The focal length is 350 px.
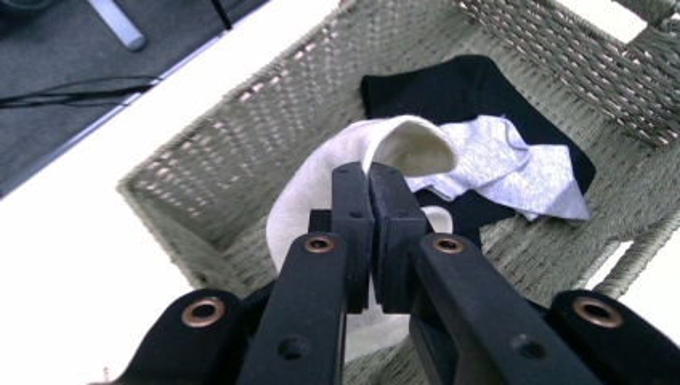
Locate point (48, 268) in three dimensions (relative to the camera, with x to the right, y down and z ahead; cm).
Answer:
(-28.4, 7.4, 33.6)

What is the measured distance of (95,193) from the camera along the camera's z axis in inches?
14.15

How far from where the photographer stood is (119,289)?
1.067ft

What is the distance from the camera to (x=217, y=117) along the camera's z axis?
0.826 ft

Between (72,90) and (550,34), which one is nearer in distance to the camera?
(550,34)

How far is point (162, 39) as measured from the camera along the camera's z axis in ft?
4.104

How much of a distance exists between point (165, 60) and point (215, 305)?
1390 millimetres

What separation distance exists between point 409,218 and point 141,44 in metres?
1.454

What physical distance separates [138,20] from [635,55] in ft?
4.939

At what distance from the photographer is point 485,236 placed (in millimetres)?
317

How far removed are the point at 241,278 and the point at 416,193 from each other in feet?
0.578

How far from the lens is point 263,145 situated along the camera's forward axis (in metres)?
0.319

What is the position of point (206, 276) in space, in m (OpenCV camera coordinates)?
(-0.087, 0.054, 0.224)

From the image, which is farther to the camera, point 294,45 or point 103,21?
point 103,21

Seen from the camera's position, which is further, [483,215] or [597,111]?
[597,111]

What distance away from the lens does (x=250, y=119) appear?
280 millimetres

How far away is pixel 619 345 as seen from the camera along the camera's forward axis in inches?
2.08

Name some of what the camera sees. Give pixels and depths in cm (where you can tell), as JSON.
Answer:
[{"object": "cream sock", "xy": [401, 145]}, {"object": "basket", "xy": [242, 135], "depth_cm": 28.7}, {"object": "black garment", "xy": [456, 89], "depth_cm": 35.6}, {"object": "grey sock", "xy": [520, 161], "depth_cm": 30.8}]
